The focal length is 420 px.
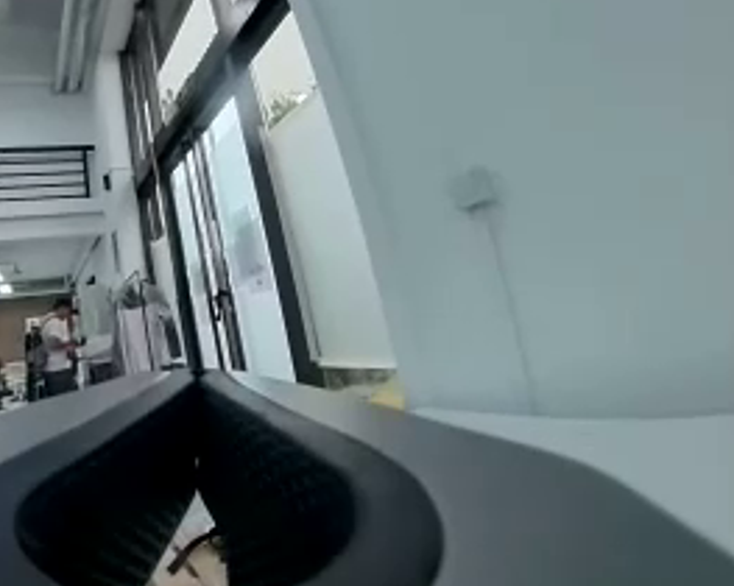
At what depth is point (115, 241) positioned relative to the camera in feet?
14.252

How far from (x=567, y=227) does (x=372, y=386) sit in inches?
53.23

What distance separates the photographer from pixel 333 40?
4.035ft

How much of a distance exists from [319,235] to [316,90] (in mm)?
737

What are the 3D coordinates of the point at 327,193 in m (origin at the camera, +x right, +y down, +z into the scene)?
(-0.175, -0.476, 2.049)

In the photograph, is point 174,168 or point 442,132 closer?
point 442,132

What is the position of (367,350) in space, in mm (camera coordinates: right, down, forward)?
(4, 262, 2055)

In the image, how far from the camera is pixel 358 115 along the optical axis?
1.240 metres

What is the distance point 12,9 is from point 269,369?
608.9 centimetres

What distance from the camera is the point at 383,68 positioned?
1.127 metres

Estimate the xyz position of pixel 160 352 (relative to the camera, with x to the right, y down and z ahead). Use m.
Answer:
(-1.770, 0.619, 3.520)

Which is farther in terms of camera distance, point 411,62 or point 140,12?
point 140,12

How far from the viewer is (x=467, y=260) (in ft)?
3.586

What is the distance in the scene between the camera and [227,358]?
3033mm

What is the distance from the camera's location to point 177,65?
10.582 feet

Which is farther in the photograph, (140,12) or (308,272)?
(140,12)

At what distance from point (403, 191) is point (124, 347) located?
3.075 meters

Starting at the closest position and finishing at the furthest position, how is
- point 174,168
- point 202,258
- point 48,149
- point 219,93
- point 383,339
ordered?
1. point 383,339
2. point 219,93
3. point 202,258
4. point 174,168
5. point 48,149

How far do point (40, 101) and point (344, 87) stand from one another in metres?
6.023

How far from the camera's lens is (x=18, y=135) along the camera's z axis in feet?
13.764

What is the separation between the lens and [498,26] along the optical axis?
2.852ft

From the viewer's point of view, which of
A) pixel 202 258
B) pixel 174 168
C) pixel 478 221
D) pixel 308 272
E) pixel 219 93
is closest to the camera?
pixel 478 221

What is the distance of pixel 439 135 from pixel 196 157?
8.500 feet
